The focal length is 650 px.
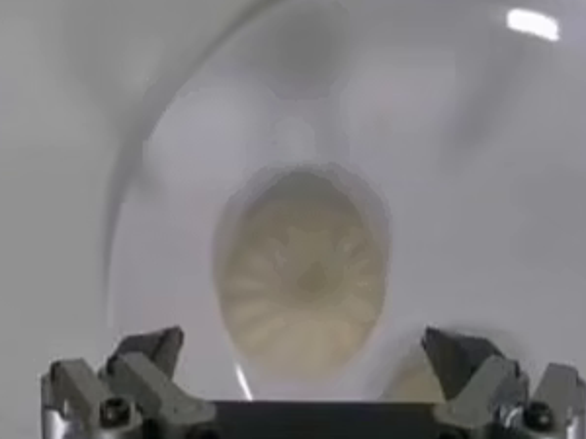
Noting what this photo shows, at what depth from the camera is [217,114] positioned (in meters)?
0.300

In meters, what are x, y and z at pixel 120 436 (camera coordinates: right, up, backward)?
(-0.038, -0.047, -0.141)

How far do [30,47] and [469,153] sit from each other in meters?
0.222

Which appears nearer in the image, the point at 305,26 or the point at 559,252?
the point at 305,26

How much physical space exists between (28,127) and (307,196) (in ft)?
0.459

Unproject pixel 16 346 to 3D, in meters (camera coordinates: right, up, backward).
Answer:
(-0.135, -0.062, -0.314)

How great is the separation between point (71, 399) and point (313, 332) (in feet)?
0.558

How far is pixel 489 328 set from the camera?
1.083 feet

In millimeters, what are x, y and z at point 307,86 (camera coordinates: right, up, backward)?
(7, 63, -307)

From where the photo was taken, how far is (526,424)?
15.6 centimetres

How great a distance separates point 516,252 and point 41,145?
0.790 ft

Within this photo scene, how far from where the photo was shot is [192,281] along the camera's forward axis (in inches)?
12.17

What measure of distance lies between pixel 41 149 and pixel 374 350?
19.1 cm

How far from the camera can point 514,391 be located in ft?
0.588

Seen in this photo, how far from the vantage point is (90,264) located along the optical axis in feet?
1.032

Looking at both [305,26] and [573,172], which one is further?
[573,172]

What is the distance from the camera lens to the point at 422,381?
32.5 centimetres

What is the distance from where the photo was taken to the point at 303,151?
313mm

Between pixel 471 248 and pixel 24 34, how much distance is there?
24.4 centimetres

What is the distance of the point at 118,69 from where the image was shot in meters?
0.312
